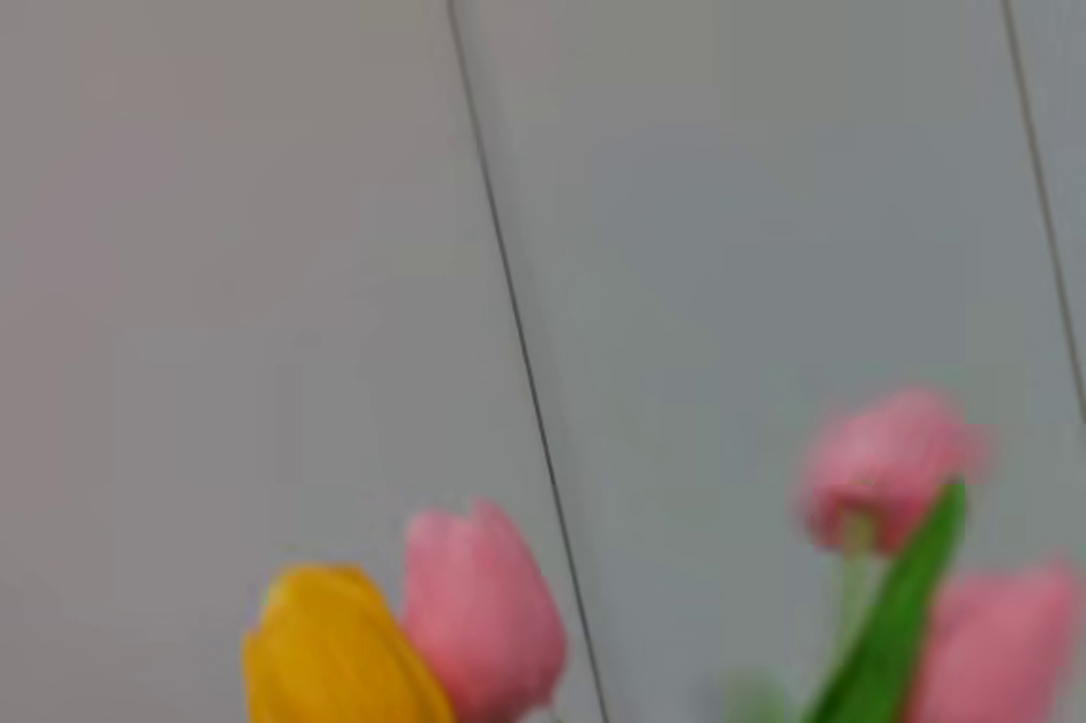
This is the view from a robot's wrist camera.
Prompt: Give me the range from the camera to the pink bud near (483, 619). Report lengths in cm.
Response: Roughly 21.4 cm

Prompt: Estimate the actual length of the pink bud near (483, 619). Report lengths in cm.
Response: Roughly 4.3 cm

